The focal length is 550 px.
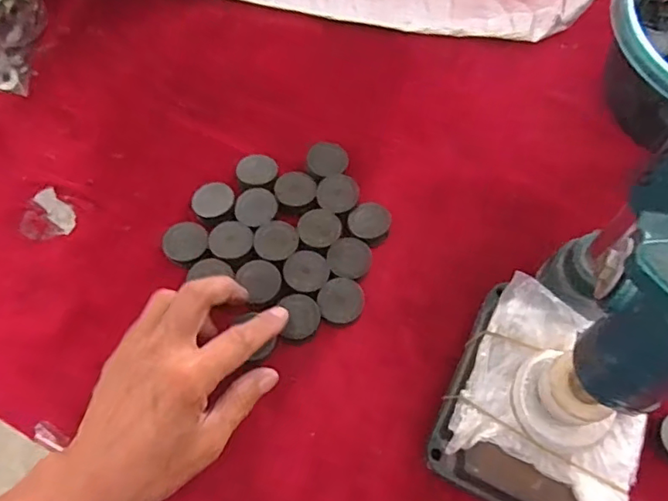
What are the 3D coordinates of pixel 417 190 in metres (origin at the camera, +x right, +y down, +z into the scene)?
(0.069, -0.049, 0.451)

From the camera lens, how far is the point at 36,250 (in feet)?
1.373

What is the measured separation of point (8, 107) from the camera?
18.94 inches

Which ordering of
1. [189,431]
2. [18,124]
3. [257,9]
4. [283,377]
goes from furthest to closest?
[257,9] > [18,124] > [283,377] > [189,431]

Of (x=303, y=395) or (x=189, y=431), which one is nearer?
(x=189, y=431)

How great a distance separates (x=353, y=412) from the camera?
37.0 centimetres

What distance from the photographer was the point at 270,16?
1.711ft

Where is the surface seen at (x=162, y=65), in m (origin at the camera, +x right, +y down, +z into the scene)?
(-0.155, -0.168, 0.496)

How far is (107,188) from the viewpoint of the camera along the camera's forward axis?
444 millimetres

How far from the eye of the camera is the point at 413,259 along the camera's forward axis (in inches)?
16.75

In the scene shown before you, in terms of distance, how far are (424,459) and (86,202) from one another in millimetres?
322

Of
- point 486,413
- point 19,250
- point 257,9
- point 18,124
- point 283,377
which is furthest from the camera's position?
point 257,9

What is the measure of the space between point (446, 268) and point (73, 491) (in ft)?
0.932

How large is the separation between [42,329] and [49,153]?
0.514ft

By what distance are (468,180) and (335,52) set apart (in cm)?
17.9

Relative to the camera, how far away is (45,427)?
0.360 metres

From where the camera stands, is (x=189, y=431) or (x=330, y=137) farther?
(x=330, y=137)

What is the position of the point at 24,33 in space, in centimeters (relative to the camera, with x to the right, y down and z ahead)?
(-27.6, -19.3, 48.7)

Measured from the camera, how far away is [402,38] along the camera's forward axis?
0.525 m

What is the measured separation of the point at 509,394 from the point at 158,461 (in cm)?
21.1

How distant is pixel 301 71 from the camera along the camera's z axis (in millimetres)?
503

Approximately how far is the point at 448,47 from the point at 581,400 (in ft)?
1.167

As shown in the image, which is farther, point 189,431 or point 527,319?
point 527,319
